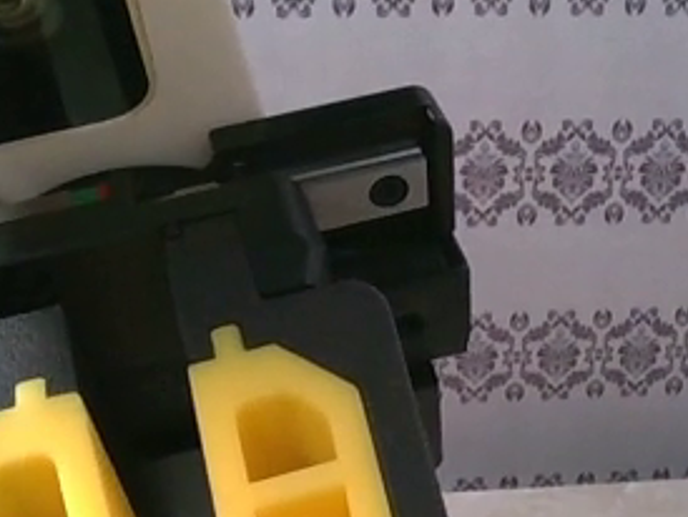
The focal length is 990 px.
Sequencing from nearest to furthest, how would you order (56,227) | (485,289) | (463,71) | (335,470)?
(335,470) < (56,227) < (463,71) < (485,289)

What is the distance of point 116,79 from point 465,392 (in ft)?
2.05

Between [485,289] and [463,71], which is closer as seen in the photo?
[463,71]

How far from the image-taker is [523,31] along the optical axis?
629mm

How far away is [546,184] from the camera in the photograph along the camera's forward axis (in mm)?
662

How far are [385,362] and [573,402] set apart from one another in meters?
0.63

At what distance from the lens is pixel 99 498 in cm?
11.1

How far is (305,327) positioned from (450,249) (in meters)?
0.04

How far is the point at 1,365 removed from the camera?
12.2 cm

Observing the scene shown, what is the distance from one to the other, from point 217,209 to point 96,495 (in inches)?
1.63

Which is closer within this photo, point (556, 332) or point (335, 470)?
point (335, 470)

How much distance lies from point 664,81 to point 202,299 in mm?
578

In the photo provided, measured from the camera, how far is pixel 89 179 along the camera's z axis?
0.15 m

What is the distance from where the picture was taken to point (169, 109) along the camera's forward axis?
0.14 meters

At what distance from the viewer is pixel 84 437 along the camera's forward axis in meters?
0.12

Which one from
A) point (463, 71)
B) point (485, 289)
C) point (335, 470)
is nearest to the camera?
point (335, 470)

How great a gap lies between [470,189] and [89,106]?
0.56 m

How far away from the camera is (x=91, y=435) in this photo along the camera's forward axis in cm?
11.6

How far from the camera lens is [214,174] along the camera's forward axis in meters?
0.15

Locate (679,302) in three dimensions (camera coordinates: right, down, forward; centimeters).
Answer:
(23.9, 3.2, 69.6)

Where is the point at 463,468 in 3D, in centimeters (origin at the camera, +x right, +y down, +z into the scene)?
(9.0, 15.8, 72.8)

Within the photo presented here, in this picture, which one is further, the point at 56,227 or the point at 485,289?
the point at 485,289

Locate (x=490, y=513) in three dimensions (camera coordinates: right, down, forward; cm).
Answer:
(9.7, 16.8, 63.4)
